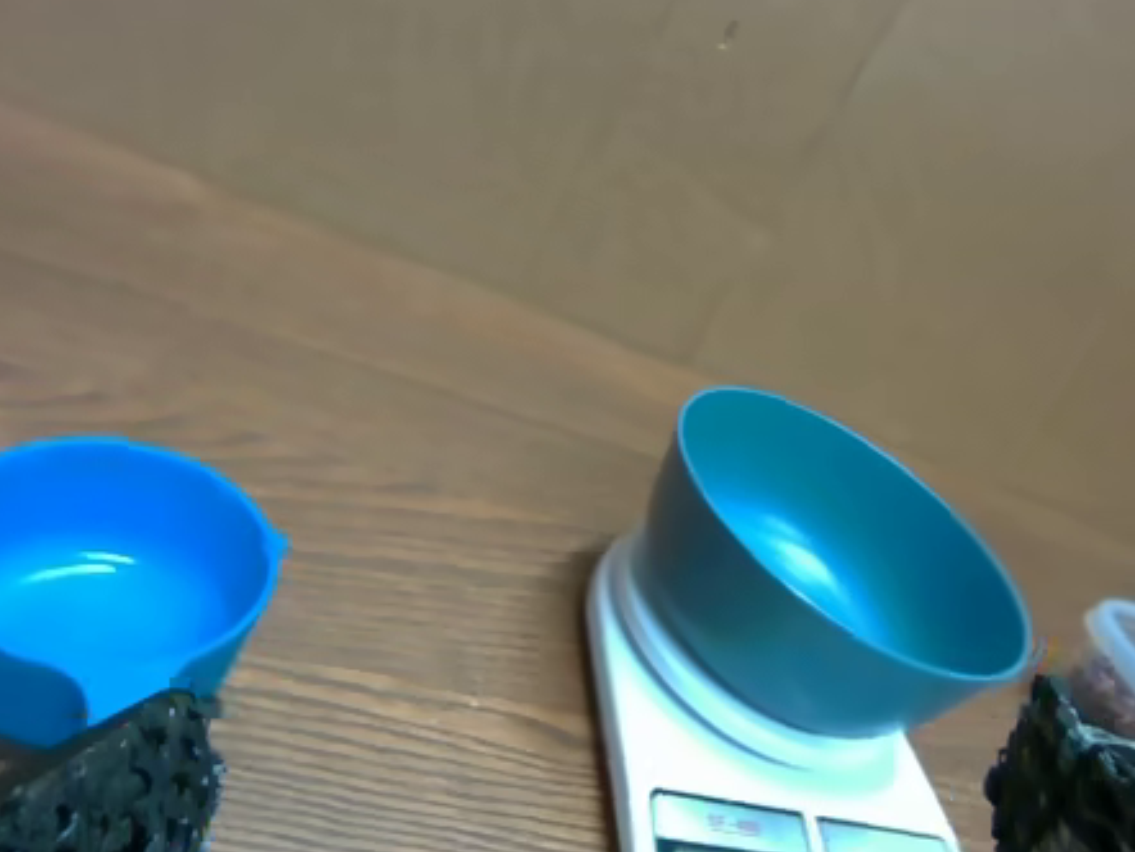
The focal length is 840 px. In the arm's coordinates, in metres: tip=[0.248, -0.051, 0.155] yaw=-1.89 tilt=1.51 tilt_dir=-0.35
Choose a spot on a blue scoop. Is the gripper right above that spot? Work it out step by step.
Blue scoop: at (83, 583)
Going straight down, the gripper lands: below the picture
Gap right in the picture ~ -0.109 m
Gap up in the picture ~ 0.138 m
Picture right, in the arm's axes = (cos(yaw), sin(yaw)) = (cos(-1.89), sin(-1.89)) = (-0.314, -0.949)
Picture up, in the arm's axes = (-sin(yaw), cos(yaw)) = (0.949, -0.314)
Move = gap right * picture right + gap up * picture up = -0.109 * (-0.314, -0.949) + 0.138 * (0.949, -0.314) = (0.165, 0.060) m
Goal = tip + move = (0.248, -0.051) + (0.165, 0.060) = (0.413, 0.009) m
Distance to move = sqrt(0.165**2 + 0.060**2) = 0.176 m
Lined up (within 0.02 m)? 0.176 >= 0.02, so no
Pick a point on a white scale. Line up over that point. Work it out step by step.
White scale: at (776, 840)
Going straight down, the gripper lands: below the picture
Gap right in the picture ~ 0.140 m
Gap up in the picture ~ 0.122 m
Picture right, in the arm's axes = (cos(yaw), sin(yaw)) = (cos(-1.89), sin(-1.89)) = (-0.314, -0.949)
Picture up, in the arm's axes = (-sin(yaw), cos(yaw)) = (0.949, -0.314)
Move = gap right * picture right + gap up * picture up = 0.140 * (-0.314, -0.949) + 0.122 * (0.949, -0.314) = (0.072, -0.171) m
Goal = tip + move = (0.248, -0.051) + (0.072, -0.171) = (0.320, -0.222) m
Distance to move = sqrt(0.072**2 + (-0.171)**2) = 0.186 m
Lined up already (within 0.02 m)? 0.186 >= 0.02, so no
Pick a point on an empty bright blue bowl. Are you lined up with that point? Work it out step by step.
Empty bright blue bowl: at (843, 570)
Going straight down, the gripper lands: below the picture
Gap right in the picture ~ 0.185 m
Gap up in the picture ~ 0.268 m
Picture right, in the arm's axes = (cos(yaw), sin(yaw)) = (cos(-1.89), sin(-1.89)) = (-0.314, -0.949)
Picture up, in the arm's axes = (-sin(yaw), cos(yaw)) = (0.949, -0.314)
Move = gap right * picture right + gap up * picture up = 0.185 * (-0.314, -0.949) + 0.268 * (0.949, -0.314) = (0.196, -0.260) m
Goal = tip + move = (0.248, -0.051) + (0.196, -0.260) = (0.444, -0.311) m
Distance to move = sqrt(0.196**2 + (-0.260)**2) = 0.326 m
Lined up (within 0.02 m)? 0.326 >= 0.02, so no
